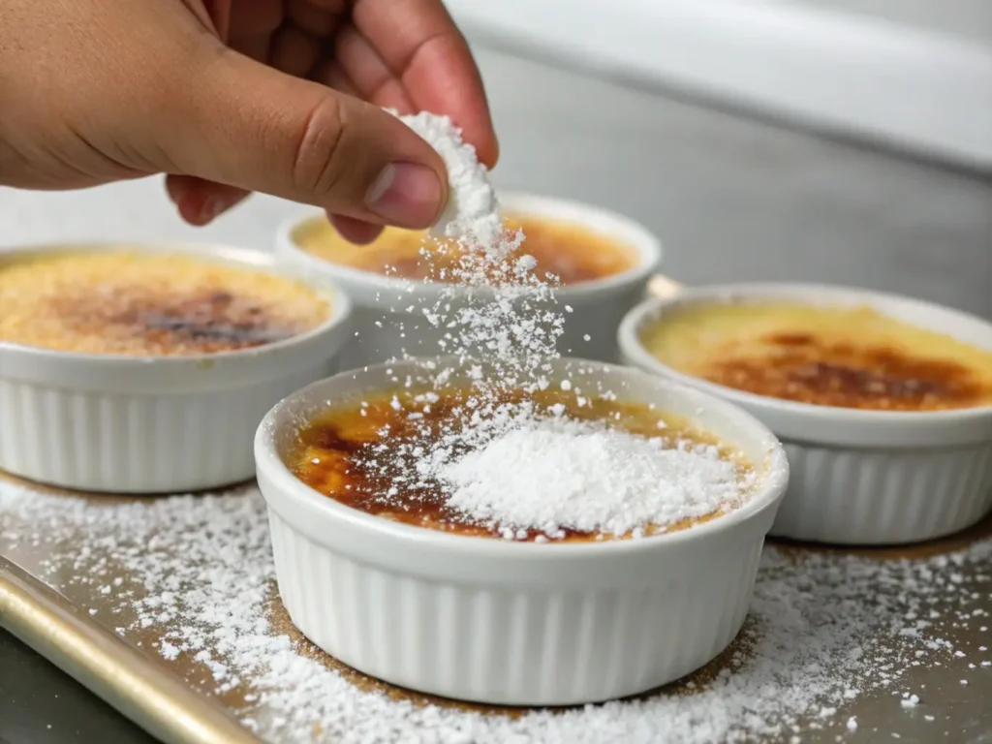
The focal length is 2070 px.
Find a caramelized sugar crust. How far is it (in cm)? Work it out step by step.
Position in the image: (426, 508)
Opposite edges: (292, 460), (748, 464)
Size in the image = sqrt((748 - 292)^2 + (464 - 460)^2) = 456 px
Real size ≈ 9.3 cm
Depth = focal length * real size / size in the image = 2070 * 9.3 / 456 = 42.2 cm
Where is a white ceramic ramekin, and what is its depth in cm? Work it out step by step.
Position in the image: (509, 582)
Opposite edges: (279, 567), (751, 578)
Size in the image = sqrt((751 - 279)^2 + (578 - 567)^2) = 472 px
Real size ≈ 8.8 cm
Depth = focal length * real size / size in the image = 2070 * 8.8 / 472 = 38.6 cm
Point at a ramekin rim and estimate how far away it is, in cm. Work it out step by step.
Position in the image: (511, 546)
Opposite edges: (262, 480), (782, 491)
Size in the image = sqrt((782 - 262)^2 + (491 - 480)^2) = 520 px
Real size ≈ 9.7 cm
Depth = focal length * real size / size in the image = 2070 * 9.7 / 520 = 38.6 cm
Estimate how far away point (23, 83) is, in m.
0.416
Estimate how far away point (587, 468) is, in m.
0.402
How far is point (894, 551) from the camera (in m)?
0.464
